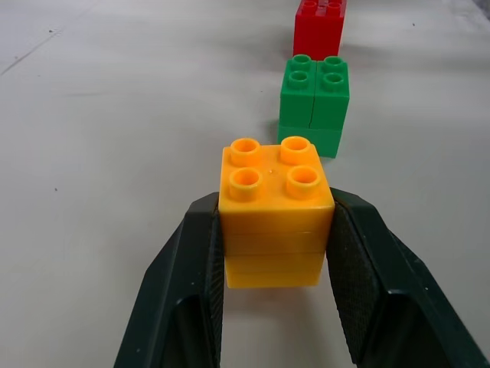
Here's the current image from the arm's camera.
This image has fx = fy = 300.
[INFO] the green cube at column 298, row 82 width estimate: 1.6 cm.
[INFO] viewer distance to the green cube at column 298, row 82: 14.3 cm.
